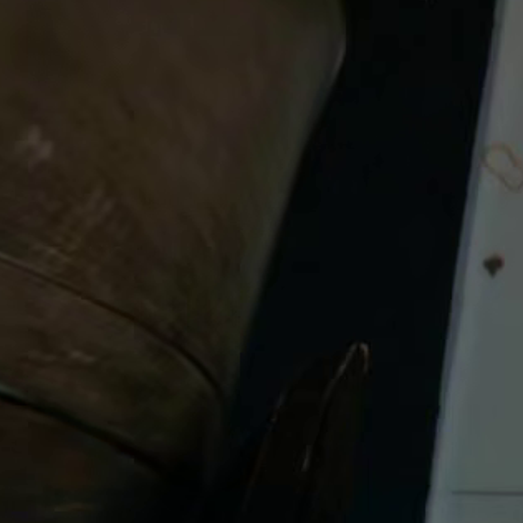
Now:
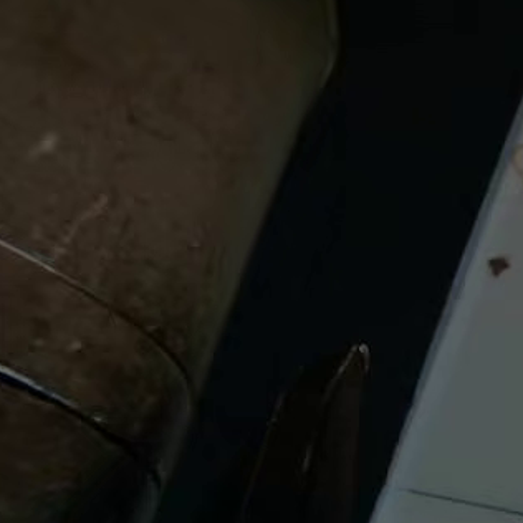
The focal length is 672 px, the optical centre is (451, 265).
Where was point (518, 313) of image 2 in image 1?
[522, 307]
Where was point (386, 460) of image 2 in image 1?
[426, 469]
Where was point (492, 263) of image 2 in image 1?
[487, 265]
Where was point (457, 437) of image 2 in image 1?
[489, 435]
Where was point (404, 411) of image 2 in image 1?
[433, 420]
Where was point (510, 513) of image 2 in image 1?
out of view
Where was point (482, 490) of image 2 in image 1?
out of view
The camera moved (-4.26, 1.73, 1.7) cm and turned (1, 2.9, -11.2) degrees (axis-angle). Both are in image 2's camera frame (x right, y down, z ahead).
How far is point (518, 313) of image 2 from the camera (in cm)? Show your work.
Same point in image 1: (522, 307)
Lens distortion: small
With the camera's turn undone = (522, 307) rotated by (-1, -2.9, 11.2) degrees = (477, 328)
Shift in x = 477 − 518 = -41 px
Pixels from centre = 477 − 451 = 26 px
Depth = (focal length × move right − pixels from centre × move ahead) ÷ shift = (672 × (-4.26) − 26 × 1.7) ÷ (-41) = (-2862.72 − 44.2) ÷ (-41) = -2906.92 ÷ (-41) = 70.9 cm
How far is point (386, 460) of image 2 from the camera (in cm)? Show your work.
Same point in image 1: (426, 469)
Lens distortion: small
With the camera's turn undone = (426, 469) rotated by (-1, -2.9, 11.2) degrees = (351, 471)
Shift in x = 351 − 386 = -35 px
Pixels from centre = 351 − 451 = -100 px
Depth = (focal length × move right − pixels from centre × move ahead) ÷ shift = (672 × (-4.26) − (-100) × 1.7) ÷ (-35) = (-2862.72 − (-170)) ÷ (-35) = -2692.72 ÷ (-35) = 76.9 cm
